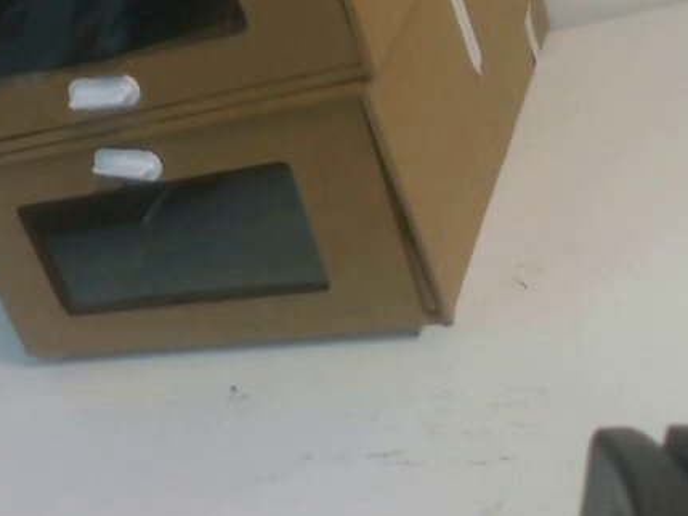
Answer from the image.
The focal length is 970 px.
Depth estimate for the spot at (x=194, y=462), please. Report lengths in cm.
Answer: 49cm.
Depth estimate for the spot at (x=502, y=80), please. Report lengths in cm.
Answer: 64cm.
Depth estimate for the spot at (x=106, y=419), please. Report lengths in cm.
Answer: 55cm.
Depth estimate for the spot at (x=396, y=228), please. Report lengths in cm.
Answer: 48cm.
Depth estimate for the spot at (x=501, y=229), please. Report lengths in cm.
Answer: 58cm.
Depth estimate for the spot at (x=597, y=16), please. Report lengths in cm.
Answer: 77cm.
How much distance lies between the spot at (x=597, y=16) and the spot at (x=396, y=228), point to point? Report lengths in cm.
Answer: 37cm.
